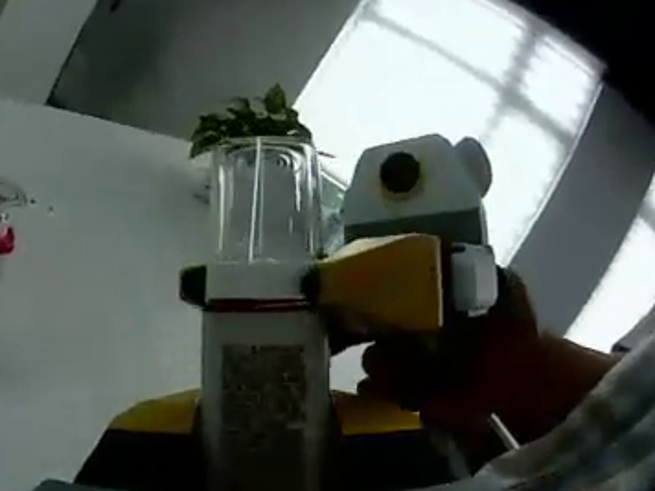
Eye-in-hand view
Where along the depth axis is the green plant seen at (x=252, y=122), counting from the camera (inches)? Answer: 40.0 in
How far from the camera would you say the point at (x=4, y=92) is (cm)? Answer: 177.4 cm
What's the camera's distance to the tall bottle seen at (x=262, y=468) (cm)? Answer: 8.4 cm
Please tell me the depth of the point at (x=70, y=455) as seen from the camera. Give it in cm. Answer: 23.5 cm
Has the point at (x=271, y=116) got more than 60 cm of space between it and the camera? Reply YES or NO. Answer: YES
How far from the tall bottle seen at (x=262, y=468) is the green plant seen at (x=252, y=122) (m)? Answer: 1.029 m
